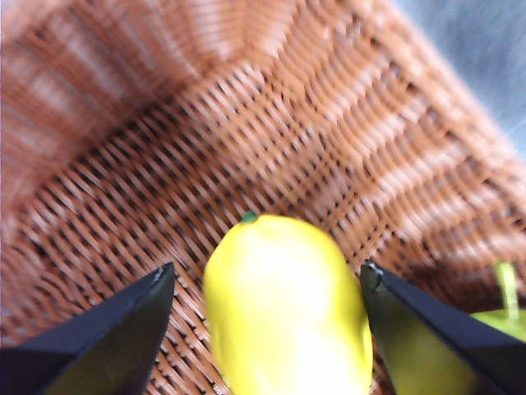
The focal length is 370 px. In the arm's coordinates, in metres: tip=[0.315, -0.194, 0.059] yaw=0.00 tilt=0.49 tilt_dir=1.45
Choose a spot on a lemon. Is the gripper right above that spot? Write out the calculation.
Lemon: pixel (283, 321)
Where the gripper would land: (269, 273)
Offset right in the picture ≈ 0.003 m
Offset up in the picture ≈ -0.012 m
Picture right, in the arm's axes = (cos(yaw), sin(yaw)) = (cos(0.00), sin(0.00)) = (1.000, 0.000)
Picture up, in the arm's axes = (-sin(yaw), cos(yaw)) = (0.000, 1.000)
Move = offset right × picture right + offset up × picture up = 0.003 × (1.000, 0.000) + (-0.012) × (0.000, 1.000) = (0.003, -0.012) m
New position = tip + move = (0.315, -0.194) + (0.003, -0.012) = (0.318, -0.206) m
Length of the move = √(0.003² + (-0.012)²) = 0.012 m
Lined up (within 0.02 m)? 0.012 < 0.02, so yes
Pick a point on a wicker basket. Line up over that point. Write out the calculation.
Wicker basket: pixel (345, 140)
Where the gripper would land: (269, 273)
Offset right in the picture ≈ 0.037 m
Offset up in the picture ≈ 0.058 m
Picture right, in the arm's axes = (cos(yaw), sin(yaw)) = (cos(0.00), sin(0.00)) = (1.000, 0.000)
Picture up, in the arm's axes = (-sin(yaw), cos(yaw)) = (0.000, 1.000)
Move = offset right × picture right + offset up × picture up = 0.037 × (1.000, 0.000) + 0.058 × (0.000, 1.000) = (0.037, 0.058) m
New position = tip + move = (0.315, -0.194) + (0.037, 0.058) = (0.352, -0.136) m
Length of the move = √(0.037² + 0.058²) = 0.069 m
Lined up before the move (within 0.02 m)? 0.069 ≥ 0.02, so no
